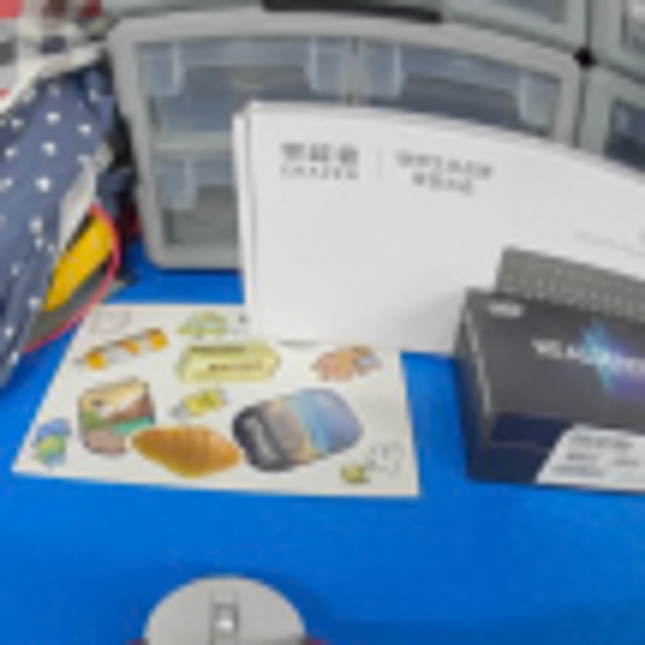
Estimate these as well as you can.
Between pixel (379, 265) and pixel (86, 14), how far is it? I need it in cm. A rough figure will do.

29 centimetres.

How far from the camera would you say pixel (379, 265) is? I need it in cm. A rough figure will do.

28 centimetres.

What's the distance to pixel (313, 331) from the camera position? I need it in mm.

312 millimetres.

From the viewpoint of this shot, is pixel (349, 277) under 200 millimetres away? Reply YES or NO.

NO.

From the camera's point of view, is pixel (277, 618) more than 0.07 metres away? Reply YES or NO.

YES.

